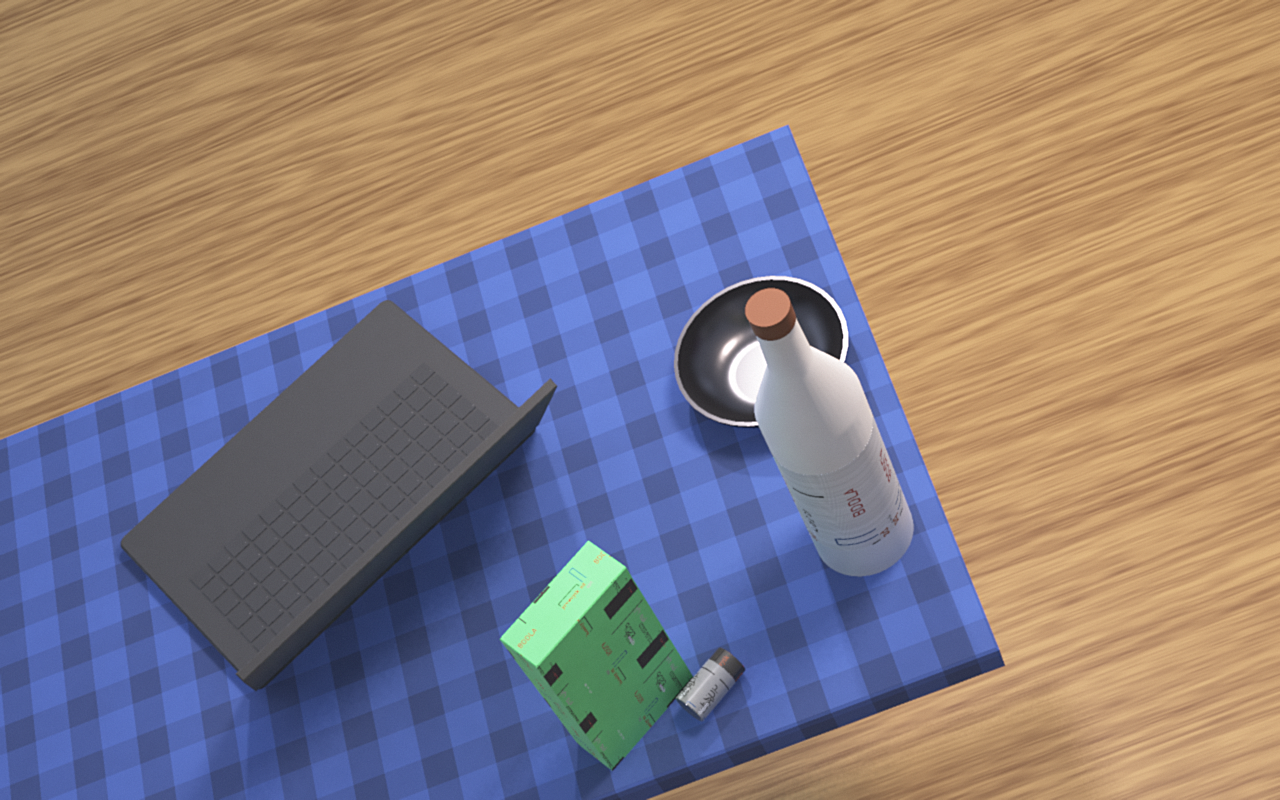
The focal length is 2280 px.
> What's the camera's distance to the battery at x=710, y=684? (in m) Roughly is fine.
1.7 m
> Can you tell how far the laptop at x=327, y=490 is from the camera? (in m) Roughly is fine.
1.9 m
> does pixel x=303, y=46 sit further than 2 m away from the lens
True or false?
true
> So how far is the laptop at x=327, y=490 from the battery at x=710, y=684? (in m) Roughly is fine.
0.4 m
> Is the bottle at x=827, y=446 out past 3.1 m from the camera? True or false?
false
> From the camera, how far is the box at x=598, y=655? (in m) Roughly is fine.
1.6 m
